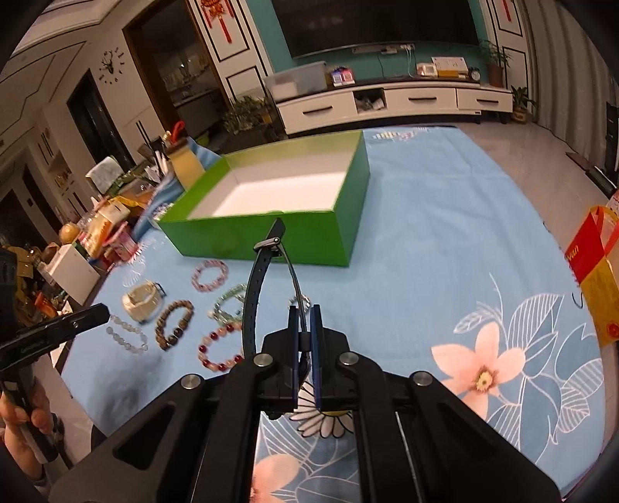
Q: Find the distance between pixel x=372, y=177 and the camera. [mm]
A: approximately 355 millimetres
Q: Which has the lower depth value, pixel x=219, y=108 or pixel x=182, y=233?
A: pixel x=182, y=233
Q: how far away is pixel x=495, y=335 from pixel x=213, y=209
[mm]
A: approximately 455 millimetres
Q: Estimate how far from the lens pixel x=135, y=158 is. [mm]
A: approximately 2408 millimetres
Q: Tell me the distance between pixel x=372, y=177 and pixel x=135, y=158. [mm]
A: approximately 3355 millimetres
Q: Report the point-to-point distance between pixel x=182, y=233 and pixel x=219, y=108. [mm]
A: approximately 3928 millimetres
